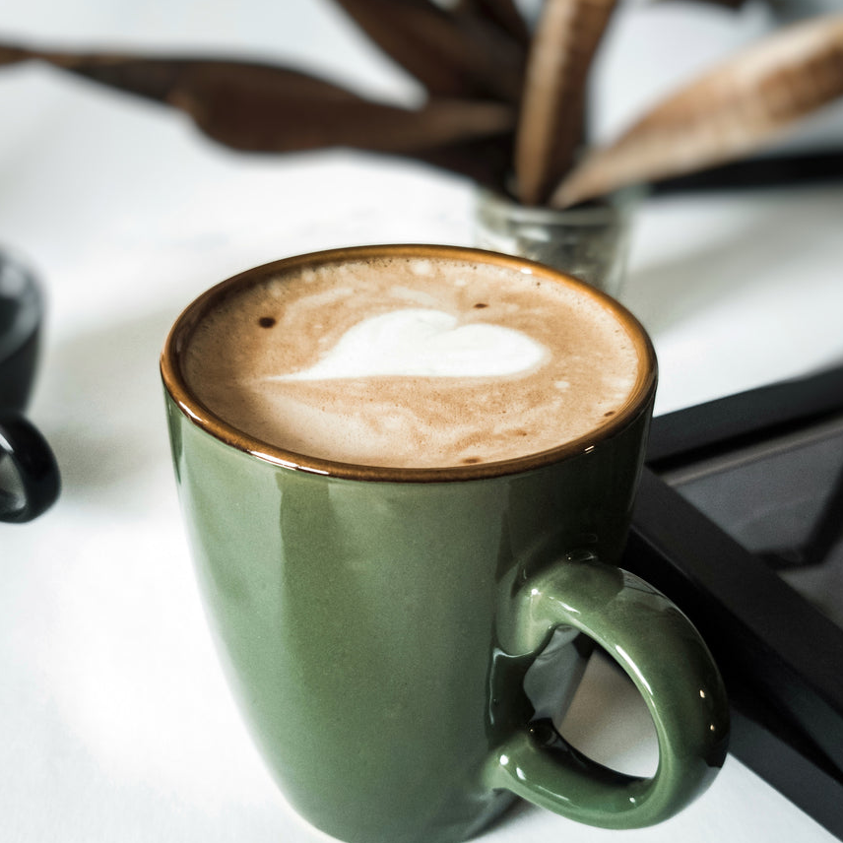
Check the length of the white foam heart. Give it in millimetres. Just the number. 51
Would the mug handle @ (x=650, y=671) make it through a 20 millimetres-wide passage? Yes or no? no
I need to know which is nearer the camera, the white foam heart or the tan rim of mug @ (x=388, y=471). tan rim of mug
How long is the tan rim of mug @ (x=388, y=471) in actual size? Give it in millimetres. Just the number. 84
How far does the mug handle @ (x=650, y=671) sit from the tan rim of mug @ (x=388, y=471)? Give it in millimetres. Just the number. 54
